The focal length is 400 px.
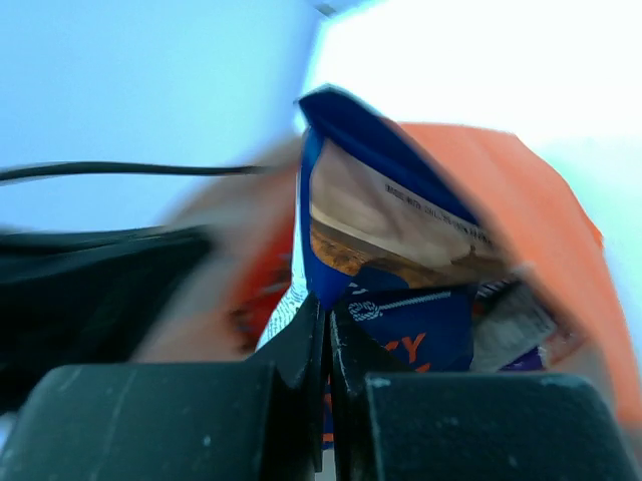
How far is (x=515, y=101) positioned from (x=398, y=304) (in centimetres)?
31.5

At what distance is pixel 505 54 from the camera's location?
39.5cm

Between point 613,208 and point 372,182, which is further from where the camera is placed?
point 613,208

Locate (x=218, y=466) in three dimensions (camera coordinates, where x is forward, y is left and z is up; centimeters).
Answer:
(2.9, 0.8, -1.6)

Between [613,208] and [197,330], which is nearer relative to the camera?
[197,330]

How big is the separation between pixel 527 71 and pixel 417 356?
33.8cm

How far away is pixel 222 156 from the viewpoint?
2.050 ft

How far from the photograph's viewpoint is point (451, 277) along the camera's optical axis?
0.166 m

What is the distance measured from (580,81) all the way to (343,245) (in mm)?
328

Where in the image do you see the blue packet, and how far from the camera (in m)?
[402,231], 0.144 m

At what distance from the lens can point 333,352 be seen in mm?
92

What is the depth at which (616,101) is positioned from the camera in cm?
31.3

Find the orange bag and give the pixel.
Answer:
[547,206]

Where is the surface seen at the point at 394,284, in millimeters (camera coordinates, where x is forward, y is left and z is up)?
(150, -25, -14)

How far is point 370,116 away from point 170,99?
537 millimetres

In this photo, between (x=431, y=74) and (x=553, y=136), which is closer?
(x=553, y=136)

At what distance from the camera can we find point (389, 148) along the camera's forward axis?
126 mm

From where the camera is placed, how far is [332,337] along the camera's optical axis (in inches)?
3.97

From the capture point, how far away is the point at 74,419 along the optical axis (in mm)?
31
